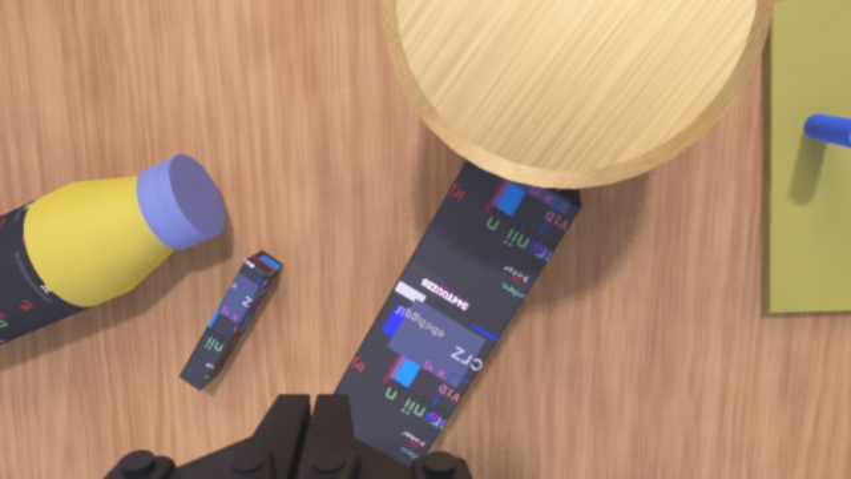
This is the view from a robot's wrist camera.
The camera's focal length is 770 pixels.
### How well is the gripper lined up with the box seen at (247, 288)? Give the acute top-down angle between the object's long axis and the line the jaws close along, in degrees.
58

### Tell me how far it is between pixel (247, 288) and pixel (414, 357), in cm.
7.0

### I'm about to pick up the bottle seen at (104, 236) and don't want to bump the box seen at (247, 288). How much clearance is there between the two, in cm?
1.3

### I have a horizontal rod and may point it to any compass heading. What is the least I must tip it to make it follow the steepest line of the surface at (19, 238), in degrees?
27

